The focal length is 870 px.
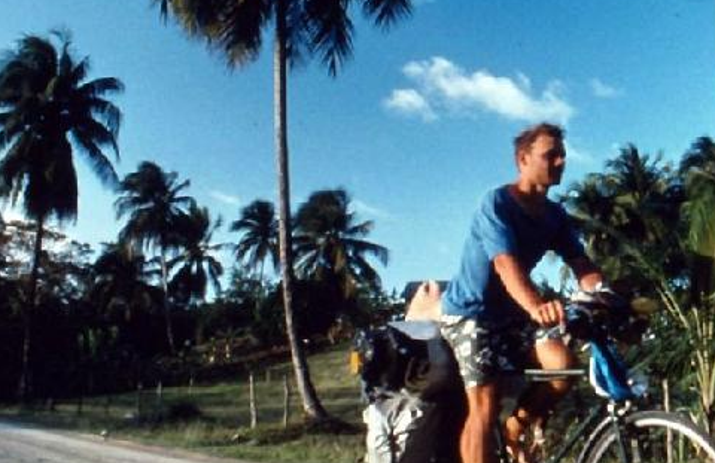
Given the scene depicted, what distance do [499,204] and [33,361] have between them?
41.8m

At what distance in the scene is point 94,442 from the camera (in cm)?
1306

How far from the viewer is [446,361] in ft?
11.9

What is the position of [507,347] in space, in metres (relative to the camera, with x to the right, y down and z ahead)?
(0.61, 0.47, 3.48)

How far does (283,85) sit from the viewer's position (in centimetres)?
1719

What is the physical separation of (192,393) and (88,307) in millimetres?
20181

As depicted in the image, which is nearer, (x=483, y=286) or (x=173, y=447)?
(x=483, y=286)

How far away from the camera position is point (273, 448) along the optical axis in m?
12.6

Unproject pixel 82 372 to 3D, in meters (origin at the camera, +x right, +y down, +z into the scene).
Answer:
(-12.05, 6.26, 38.93)

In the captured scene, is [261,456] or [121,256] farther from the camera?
[121,256]

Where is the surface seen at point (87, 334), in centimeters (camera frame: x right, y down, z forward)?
(-1429, 549, 4702)

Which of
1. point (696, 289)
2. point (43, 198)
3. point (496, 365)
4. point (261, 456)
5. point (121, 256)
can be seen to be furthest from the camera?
point (121, 256)

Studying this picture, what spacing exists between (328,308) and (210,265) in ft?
32.4

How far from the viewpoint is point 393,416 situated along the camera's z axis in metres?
3.76

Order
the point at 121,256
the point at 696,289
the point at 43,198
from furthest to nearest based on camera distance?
1. the point at 121,256
2. the point at 43,198
3. the point at 696,289

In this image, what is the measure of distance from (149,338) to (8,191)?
2269cm

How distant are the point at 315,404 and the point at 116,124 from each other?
2160cm

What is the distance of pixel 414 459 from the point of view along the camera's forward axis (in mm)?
3716

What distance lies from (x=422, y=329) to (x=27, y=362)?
33.4 m

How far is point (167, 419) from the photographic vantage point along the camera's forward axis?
2015cm

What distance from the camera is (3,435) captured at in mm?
12944

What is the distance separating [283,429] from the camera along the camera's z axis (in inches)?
594

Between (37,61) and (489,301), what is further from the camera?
(37,61)
